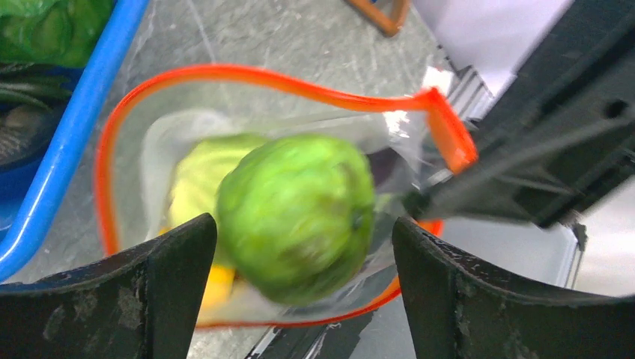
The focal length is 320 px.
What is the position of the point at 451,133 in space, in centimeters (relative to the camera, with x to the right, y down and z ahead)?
(5.3, -1.9, 12.7)

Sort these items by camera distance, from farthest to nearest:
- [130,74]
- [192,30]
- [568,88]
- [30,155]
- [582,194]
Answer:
[192,30], [130,74], [30,155], [582,194], [568,88]

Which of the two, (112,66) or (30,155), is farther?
(30,155)

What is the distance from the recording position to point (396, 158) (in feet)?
0.46

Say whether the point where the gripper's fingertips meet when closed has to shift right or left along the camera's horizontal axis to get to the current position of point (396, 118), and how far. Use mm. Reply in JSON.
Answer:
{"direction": "right", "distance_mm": 40}

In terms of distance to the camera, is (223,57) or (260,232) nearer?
(260,232)

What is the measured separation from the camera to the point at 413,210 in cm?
13.1

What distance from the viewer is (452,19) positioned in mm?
661

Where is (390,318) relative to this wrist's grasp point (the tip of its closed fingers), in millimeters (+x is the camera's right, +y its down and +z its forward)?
(116, 186, 328)

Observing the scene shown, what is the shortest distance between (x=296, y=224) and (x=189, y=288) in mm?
46

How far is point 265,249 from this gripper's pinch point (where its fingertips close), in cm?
2.4

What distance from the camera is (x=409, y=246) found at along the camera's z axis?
4.71 inches

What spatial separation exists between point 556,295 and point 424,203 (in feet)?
0.23

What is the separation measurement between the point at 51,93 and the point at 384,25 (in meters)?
0.48

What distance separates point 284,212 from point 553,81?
12.0 cm

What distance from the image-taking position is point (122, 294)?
3.05 inches

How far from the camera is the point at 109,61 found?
236 millimetres

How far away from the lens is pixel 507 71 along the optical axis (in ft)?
2.23

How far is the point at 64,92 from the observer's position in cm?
28.6

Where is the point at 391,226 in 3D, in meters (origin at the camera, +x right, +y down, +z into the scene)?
(0.034, 0.020, 0.147)

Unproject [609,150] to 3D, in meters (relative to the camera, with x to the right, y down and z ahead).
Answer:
(0.124, -0.013, 0.135)

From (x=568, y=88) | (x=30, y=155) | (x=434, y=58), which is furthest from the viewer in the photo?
(x=434, y=58)

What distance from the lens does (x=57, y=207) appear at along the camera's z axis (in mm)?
211

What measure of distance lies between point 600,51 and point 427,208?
0.09 metres

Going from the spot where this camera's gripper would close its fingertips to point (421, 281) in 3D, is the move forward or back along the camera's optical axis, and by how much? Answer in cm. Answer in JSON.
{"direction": "back", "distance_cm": 4.2}

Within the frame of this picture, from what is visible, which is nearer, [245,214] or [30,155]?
[245,214]

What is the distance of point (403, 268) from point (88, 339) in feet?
0.34
